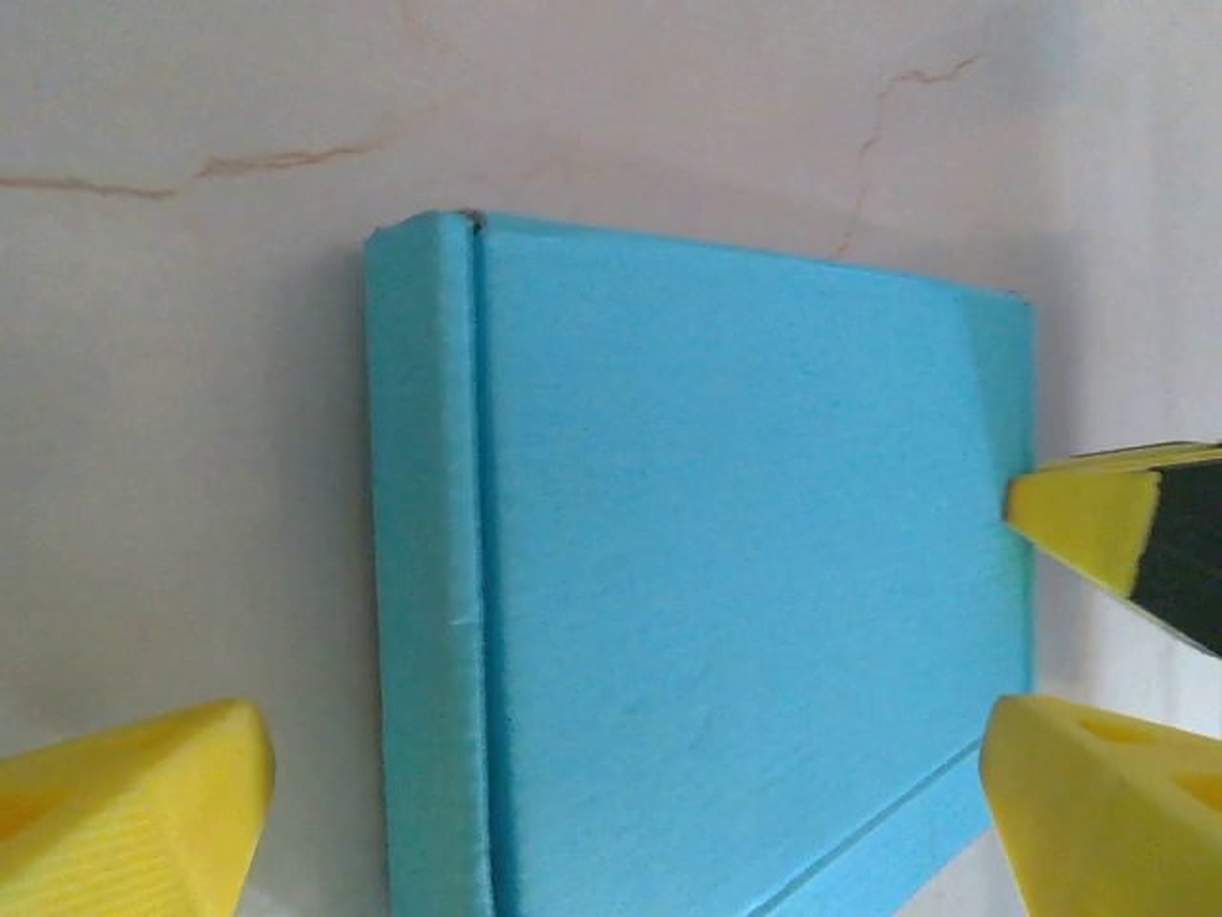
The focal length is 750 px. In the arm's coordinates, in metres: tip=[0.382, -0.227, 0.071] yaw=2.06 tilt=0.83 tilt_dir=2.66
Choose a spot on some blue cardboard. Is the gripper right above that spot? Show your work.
Blue cardboard: at (707, 602)
Spot straight below the gripper: (532, 698)
Offset right in the image ≈ 0.040 m
Offset up in the image ≈ 0.008 m
Image right, in the arm's axes = (cos(yaw), sin(yaw)) = (cos(2.06), sin(2.06)) = (-0.470, 0.883)
Image up, in the arm's axes = (-sin(yaw), cos(yaw)) = (-0.883, -0.470)
Move = offset right × image right + offset up × image up = 0.040 × (-0.470, 0.883) + 0.008 × (-0.883, -0.470) = (-0.026, 0.032) m
Target = tip + move = (0.382, -0.227) + (-0.026, 0.032) = (0.356, -0.195) m
Distance to move = √((-0.026)² + 0.032²) = 0.041 m
Lined up (within 0.02 m)? 0.041 ≥ 0.02, so no
